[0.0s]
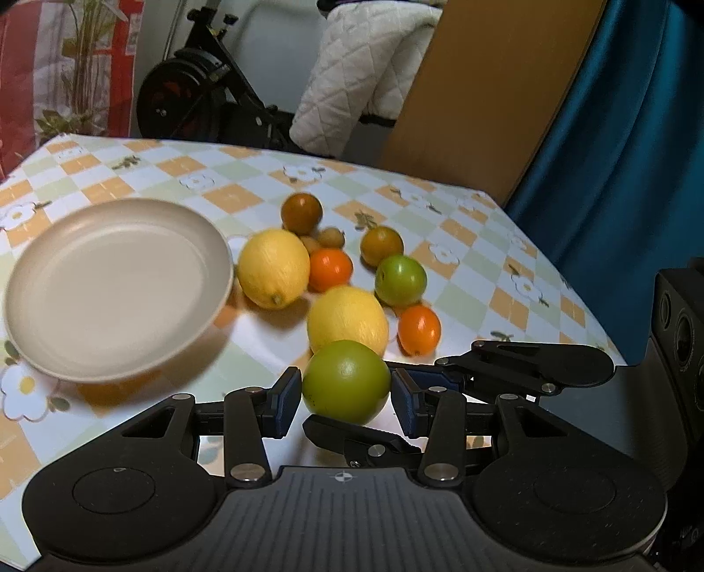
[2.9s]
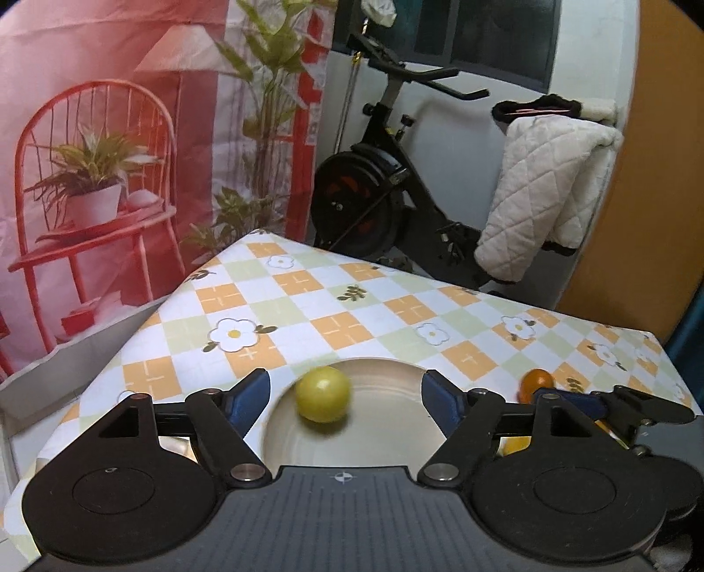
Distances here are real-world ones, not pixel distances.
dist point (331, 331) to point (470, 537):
0.341 m.
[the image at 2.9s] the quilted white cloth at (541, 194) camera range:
0.693 m.
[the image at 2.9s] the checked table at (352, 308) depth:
0.425 m.
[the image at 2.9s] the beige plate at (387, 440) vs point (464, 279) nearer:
The beige plate at (387, 440).
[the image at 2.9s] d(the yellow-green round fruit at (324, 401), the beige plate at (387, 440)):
0.069 m.
